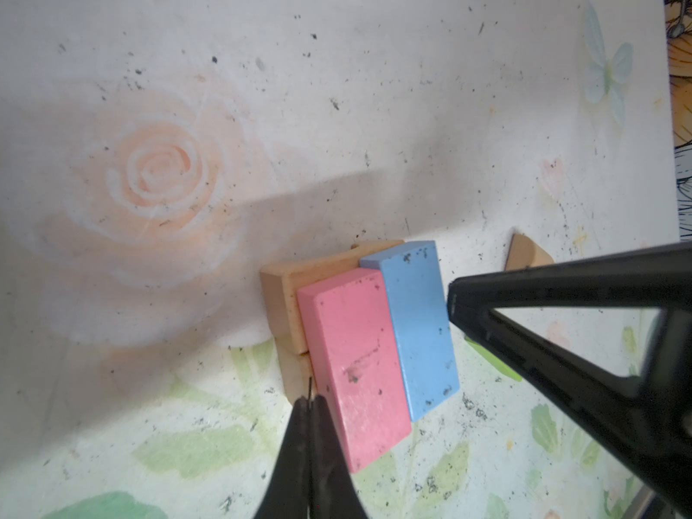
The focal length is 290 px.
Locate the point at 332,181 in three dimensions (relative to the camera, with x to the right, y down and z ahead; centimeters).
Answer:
(-0.8, -3.7, 14.5)

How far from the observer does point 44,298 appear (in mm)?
86

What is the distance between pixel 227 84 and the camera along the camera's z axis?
0.380ft

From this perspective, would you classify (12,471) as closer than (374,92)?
Yes

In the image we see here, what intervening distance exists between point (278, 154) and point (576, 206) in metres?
0.273

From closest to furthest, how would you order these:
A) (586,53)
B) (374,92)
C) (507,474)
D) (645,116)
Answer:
1. (374,92)
2. (507,474)
3. (586,53)
4. (645,116)

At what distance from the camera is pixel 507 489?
234 mm

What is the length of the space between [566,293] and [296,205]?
104mm

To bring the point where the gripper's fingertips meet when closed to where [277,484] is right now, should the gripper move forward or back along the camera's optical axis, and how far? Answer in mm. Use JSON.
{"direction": "back", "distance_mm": 32}

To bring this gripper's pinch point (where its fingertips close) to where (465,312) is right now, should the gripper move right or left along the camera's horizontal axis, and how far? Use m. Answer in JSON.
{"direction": "right", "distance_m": 0.061}

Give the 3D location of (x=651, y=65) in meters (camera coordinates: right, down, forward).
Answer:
(0.336, -0.202, 0.363)

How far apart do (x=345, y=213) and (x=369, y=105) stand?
0.185 feet

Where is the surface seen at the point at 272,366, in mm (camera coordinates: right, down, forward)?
(-35, 45, 131)

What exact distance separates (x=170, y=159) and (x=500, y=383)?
245 mm

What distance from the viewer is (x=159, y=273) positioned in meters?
0.105

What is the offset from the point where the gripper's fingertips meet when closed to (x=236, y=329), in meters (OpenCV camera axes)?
(-0.035, -0.020, 0.027)

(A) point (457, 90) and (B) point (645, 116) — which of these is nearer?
(A) point (457, 90)

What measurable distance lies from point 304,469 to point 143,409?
7.7 centimetres

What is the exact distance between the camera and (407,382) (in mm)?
114

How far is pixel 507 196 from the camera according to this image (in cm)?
22.4

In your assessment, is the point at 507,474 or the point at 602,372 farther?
the point at 507,474

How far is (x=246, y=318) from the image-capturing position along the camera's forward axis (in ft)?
0.407

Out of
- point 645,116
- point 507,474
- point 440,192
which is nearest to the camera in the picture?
point 440,192

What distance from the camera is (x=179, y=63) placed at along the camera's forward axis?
0.346ft

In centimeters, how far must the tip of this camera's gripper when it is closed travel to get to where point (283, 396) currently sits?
4.5

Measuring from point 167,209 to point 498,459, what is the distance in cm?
26.3

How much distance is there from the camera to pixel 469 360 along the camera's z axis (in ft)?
0.678
